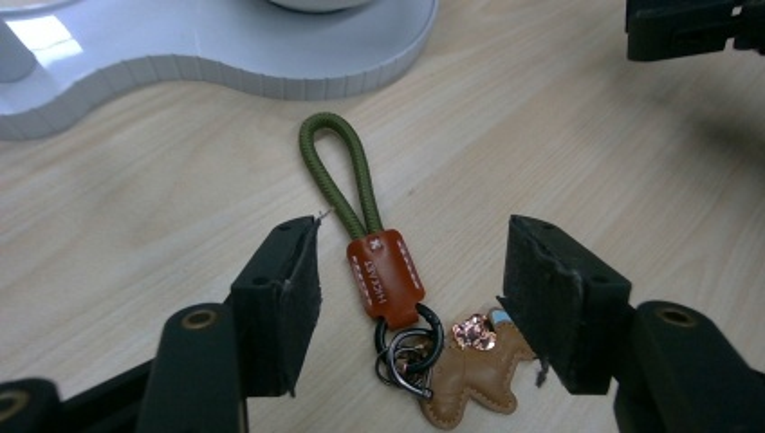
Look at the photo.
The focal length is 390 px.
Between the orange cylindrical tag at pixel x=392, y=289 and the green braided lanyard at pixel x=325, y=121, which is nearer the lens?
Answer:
The orange cylindrical tag is closer to the camera.
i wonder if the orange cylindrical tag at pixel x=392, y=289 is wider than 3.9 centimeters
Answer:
no
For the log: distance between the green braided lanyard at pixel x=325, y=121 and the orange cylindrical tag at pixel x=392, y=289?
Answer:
Estimated: 89 millimeters.
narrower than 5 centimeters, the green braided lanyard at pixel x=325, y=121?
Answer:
yes
